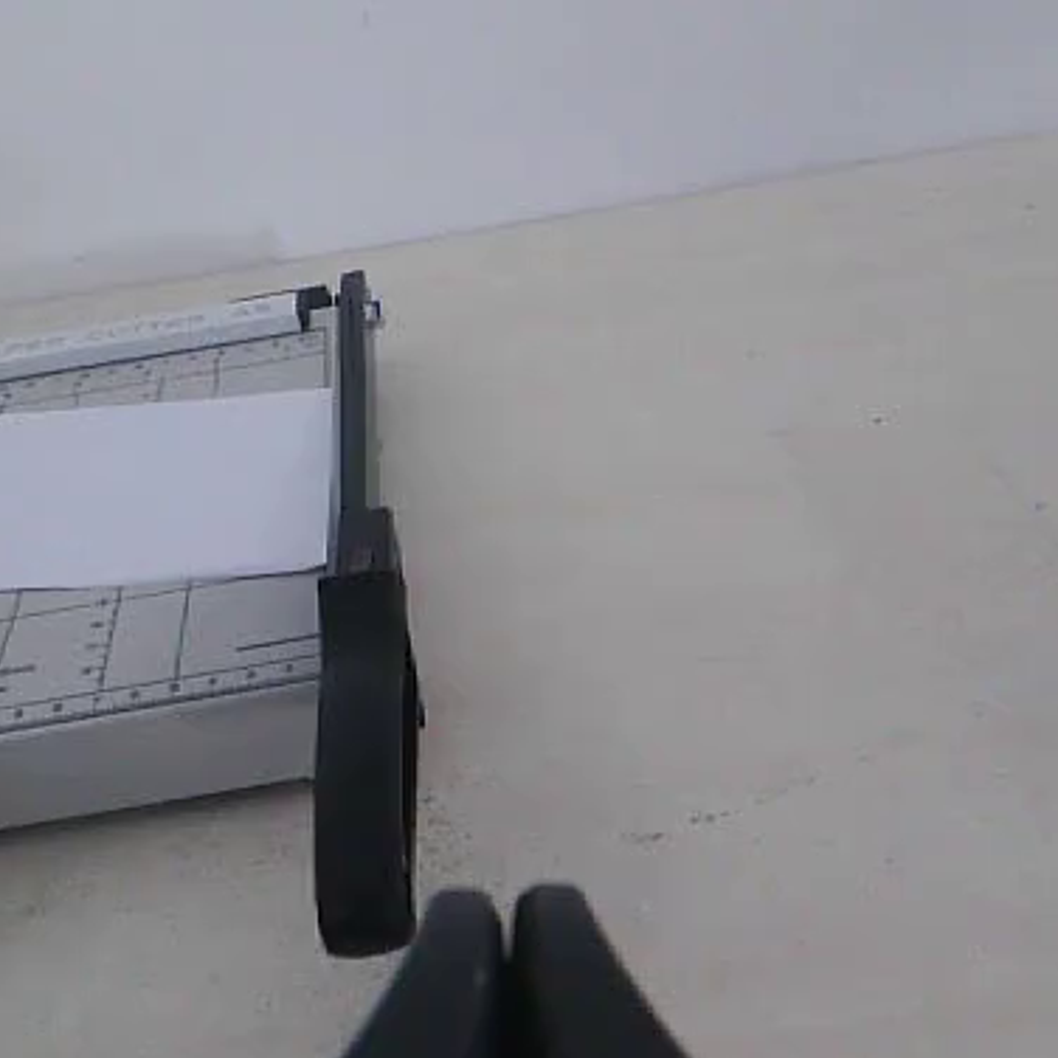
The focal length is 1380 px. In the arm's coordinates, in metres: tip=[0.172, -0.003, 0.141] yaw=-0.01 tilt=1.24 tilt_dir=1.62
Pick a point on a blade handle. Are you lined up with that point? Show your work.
Blade handle: pixel (364, 763)
Spot straight below the gripper: below the image
Gap right in the image: about -0.046 m
Gap up in the image: about 0.133 m
Image right, in the arm's axes = (cos(yaw), sin(yaw)) = (cos(-0.01), sin(-0.01)) = (1.000, -0.010)
Image up, in the arm's axes = (-sin(yaw), cos(yaw)) = (0.010, 1.000)
Move = gap right * image right + gap up * image up = -0.046 * (1.000, -0.010) + 0.133 * (0.010, 1.000) = (-0.045, 0.133) m
Goal = tip + move = (0.172, -0.003) + (-0.045, 0.133) = (0.127, 0.130) m
Length of the move = sqrt((-0.045)^2 + 0.133^2) = 0.140 m
Lined up (within 0.02 m)? 0.140 >= 0.02, so no
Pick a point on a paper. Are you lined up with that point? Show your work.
Paper: pixel (111, 493)
Spot straight below the gripper: below the image
Gap right in the image: about -0.146 m
Gap up in the image: about 0.289 m
Image right, in the arm's axes = (cos(yaw), sin(yaw)) = (cos(-0.01), sin(-0.01)) = (1.000, -0.010)
Image up, in the arm's axes = (-sin(yaw), cos(yaw)) = (0.010, 1.000)
Move = gap right * image right + gap up * image up = -0.146 * (1.000, -0.010) + 0.289 * (0.010, 1.000) = (-0.143, 0.290) m
Goal = tip + move = (0.172, -0.003) + (-0.143, 0.290) = (0.029, 0.287) m
Length of the move = sqrt((-0.143)^2 + 0.290^2) = 0.323 m
Lined up (within 0.02 m)? 0.323 >= 0.02, so no
